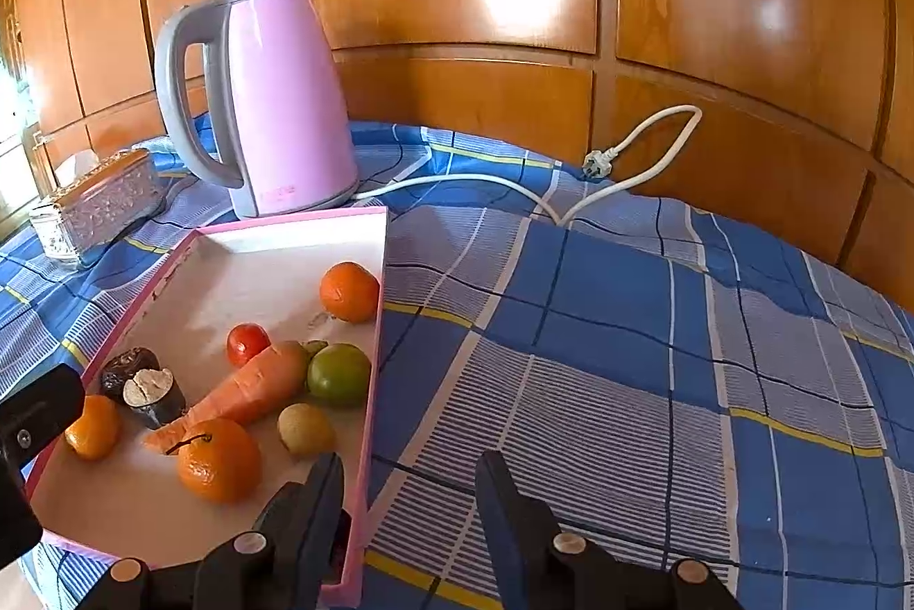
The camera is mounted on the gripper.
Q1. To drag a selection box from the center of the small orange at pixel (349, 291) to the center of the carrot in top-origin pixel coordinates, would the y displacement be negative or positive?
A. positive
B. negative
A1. A.

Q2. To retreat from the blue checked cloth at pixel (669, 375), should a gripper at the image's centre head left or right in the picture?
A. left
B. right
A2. A.

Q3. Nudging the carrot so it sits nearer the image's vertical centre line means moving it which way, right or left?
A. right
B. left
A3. A.

